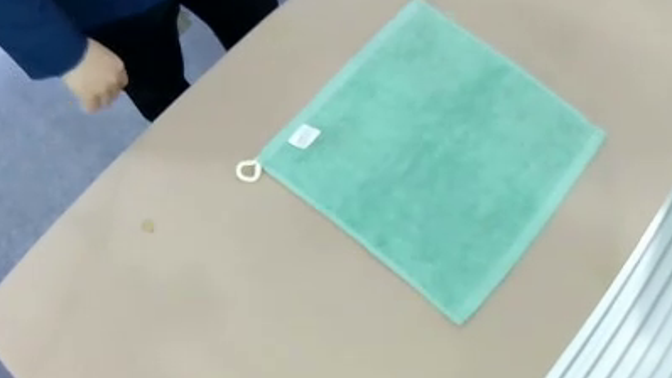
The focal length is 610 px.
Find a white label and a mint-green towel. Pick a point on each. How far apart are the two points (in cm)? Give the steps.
White label: pixel (306, 135), depth ≈ 78.0 cm
Mint-green towel: pixel (444, 157), depth ≈ 76.7 cm
Difference across the image ≈ 18.0 cm
Depth difference = 78.0 - 76.7 = 1.3 cm
Distance = √(difference across the image² + depth difference²) = √(18.0² + 1.3²) = 18.0 cm
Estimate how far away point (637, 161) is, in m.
0.76
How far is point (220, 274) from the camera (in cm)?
74.1
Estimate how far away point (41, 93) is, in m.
1.84
